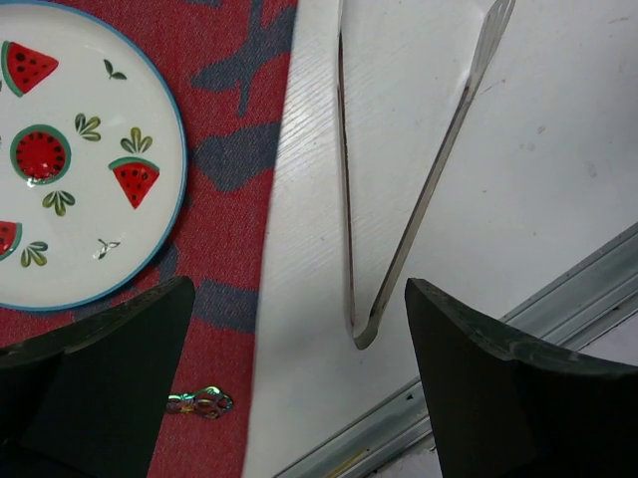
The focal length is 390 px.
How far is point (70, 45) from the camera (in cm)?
26.5
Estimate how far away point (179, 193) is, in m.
0.269
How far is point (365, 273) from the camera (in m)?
0.301
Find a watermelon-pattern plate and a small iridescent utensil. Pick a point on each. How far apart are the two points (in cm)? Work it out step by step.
Watermelon-pattern plate: pixel (80, 199), depth: about 27.5 cm
Small iridescent utensil: pixel (199, 403), depth: about 29.4 cm
Gap in the image plane: about 17.2 cm
Depth gap = 29.4 - 27.5 = 1.9 cm
Distance = sqrt(gap in the image plane^2 + depth gap^2) = sqrt(17.2^2 + 1.9^2) = 17.3 cm
